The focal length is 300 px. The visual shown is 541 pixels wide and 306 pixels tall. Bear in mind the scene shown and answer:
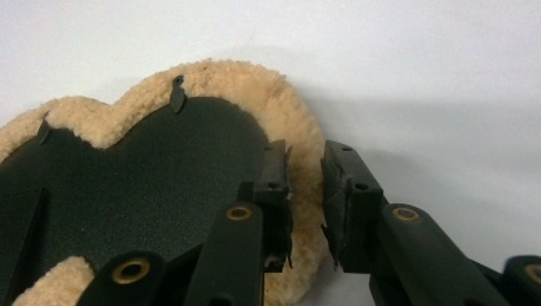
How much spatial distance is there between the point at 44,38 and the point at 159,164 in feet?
0.757

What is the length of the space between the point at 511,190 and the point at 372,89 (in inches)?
2.69

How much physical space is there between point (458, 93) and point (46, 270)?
20.6 centimetres

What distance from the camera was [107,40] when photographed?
243 millimetres

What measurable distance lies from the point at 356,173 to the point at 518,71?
0.327ft

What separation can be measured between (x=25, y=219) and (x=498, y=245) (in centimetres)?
22.2

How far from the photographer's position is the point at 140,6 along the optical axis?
24.9 cm

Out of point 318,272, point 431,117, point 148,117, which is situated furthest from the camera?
point 148,117

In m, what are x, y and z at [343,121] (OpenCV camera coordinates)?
(0.034, -0.015, 0.140)

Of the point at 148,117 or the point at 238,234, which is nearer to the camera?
the point at 238,234

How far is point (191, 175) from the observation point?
0.142 metres

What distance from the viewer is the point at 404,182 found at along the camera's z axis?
120 millimetres

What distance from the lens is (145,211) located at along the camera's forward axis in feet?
0.466

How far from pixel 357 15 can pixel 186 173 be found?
0.125 m

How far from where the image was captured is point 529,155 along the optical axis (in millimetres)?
109

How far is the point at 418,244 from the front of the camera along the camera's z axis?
5.9cm

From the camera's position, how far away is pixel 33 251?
15.7 centimetres

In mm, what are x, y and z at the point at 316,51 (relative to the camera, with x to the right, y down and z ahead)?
(25, -55, 164)

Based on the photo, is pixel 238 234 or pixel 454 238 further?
pixel 454 238

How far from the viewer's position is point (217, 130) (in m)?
0.152

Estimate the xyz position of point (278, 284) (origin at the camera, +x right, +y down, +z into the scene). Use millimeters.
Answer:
(3, 42, 95)

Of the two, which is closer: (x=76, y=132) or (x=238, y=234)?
(x=238, y=234)

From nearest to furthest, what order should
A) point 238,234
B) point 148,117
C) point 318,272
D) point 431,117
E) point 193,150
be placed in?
1. point 238,234
2. point 318,272
3. point 431,117
4. point 193,150
5. point 148,117
